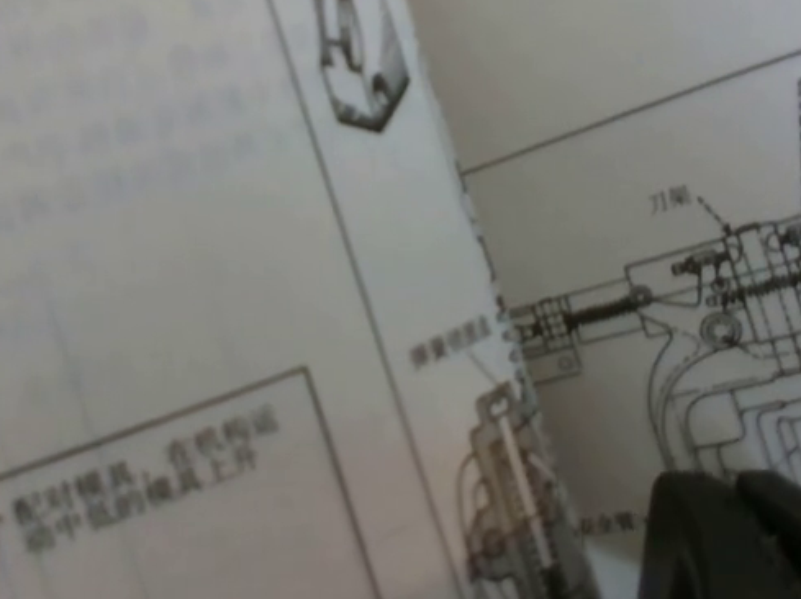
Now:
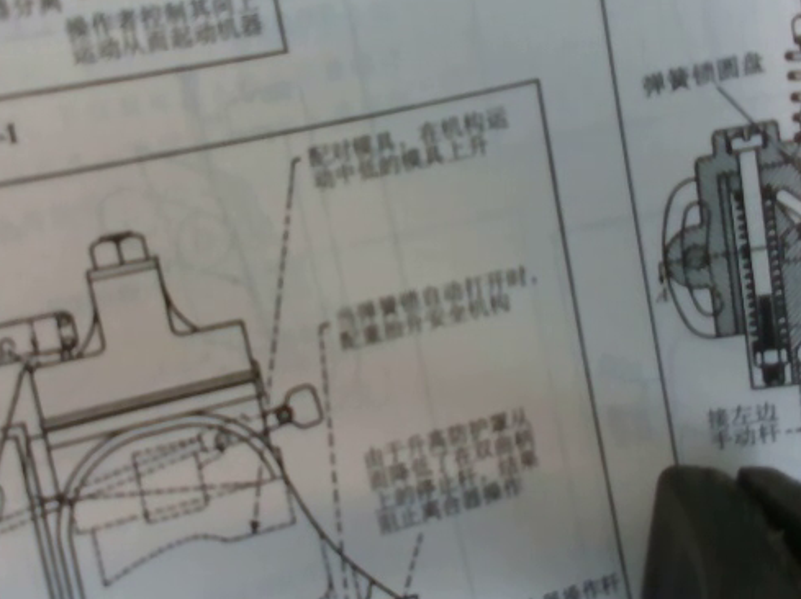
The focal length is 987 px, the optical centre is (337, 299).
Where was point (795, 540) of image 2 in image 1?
on the gripper
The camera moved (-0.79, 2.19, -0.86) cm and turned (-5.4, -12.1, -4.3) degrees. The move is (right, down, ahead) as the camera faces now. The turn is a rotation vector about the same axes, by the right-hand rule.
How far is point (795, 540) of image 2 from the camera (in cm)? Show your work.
Match in image 1: it moves with the camera, so can't triangulate
Estimated depth ≈ 9.4 cm
